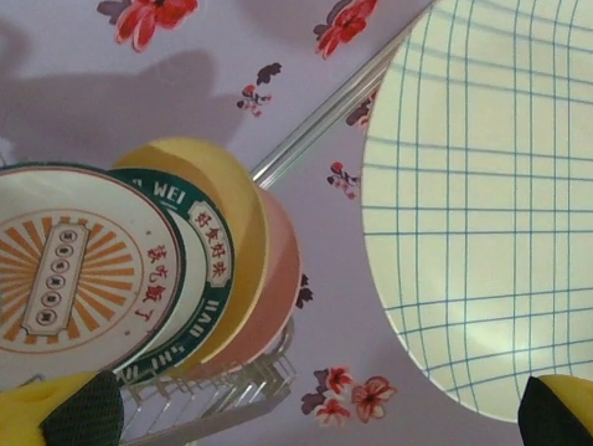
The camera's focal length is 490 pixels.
- Now find how far the surface at 491,5 is from the surface at 176,162. Answer in mm.
- Around 278 mm.
- Which is the more distant of the surface at 431,288 and the surface at 176,162?
- The surface at 176,162 is more distant.
- What is the distance between the camera and the surface at 252,414 in mm?
- 461 mm, roughly.
- Give me the depth of the surface at 453,247. Answer in mm.
- Approximately 257 mm.
- Checking: how far is the surface at 491,5 from my camera right now in mm?
- Roughly 253 mm.
